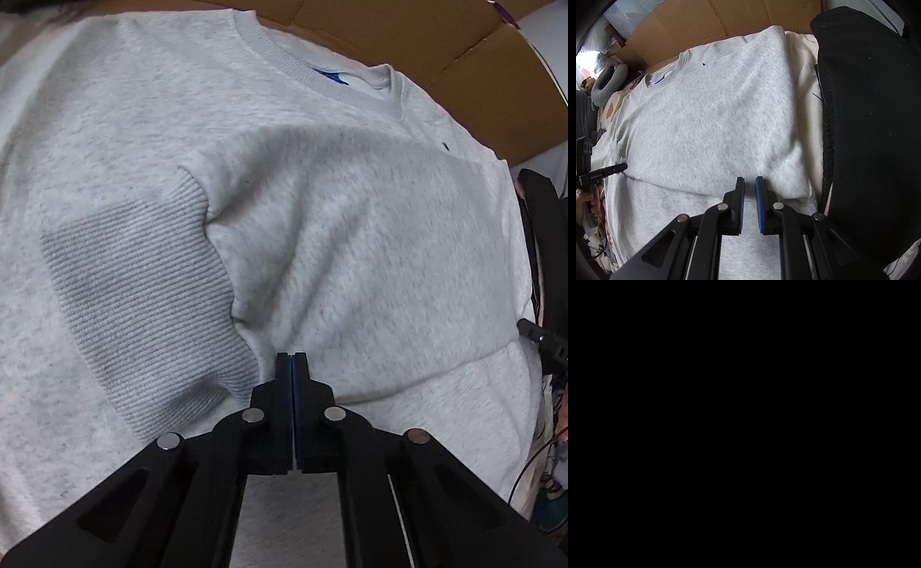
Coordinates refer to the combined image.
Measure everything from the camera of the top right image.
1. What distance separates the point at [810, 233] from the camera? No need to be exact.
0.06 m
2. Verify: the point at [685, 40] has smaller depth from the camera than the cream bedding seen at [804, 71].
No
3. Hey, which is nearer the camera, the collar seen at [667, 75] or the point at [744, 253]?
The point at [744, 253]
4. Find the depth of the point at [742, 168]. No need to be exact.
0.13 m
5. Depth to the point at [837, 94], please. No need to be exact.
0.09 m
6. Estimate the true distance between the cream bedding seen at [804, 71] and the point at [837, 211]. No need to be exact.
0.17 m
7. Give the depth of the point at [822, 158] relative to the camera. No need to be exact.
0.12 m
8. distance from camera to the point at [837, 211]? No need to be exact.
0.07 m
